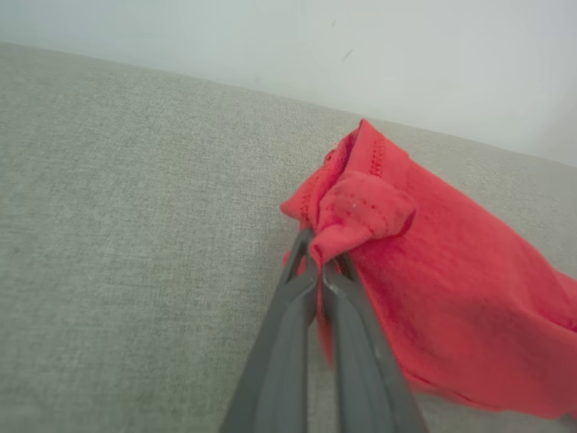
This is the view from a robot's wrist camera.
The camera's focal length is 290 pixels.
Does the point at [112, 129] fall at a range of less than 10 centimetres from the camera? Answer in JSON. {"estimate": false}
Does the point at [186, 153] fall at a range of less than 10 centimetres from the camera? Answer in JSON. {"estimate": false}
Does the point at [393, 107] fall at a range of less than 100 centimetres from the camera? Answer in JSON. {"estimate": true}
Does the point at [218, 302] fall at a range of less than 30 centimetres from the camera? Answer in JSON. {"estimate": true}
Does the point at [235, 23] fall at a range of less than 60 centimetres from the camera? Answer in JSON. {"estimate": true}
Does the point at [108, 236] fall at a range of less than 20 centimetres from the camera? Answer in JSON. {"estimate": true}
